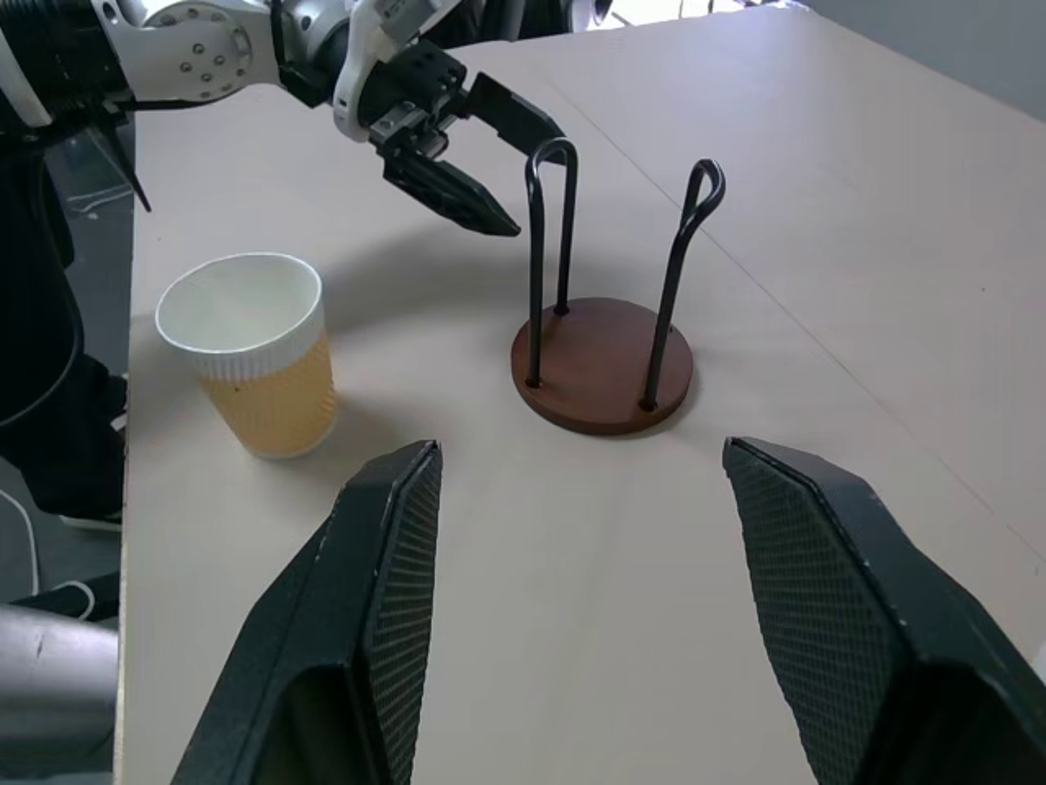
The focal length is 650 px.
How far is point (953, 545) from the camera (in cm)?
30.5
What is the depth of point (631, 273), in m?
0.44
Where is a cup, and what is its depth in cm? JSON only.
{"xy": [241, 314], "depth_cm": 30.9}
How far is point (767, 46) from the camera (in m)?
0.74
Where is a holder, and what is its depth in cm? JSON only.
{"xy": [600, 363], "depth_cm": 37.0}
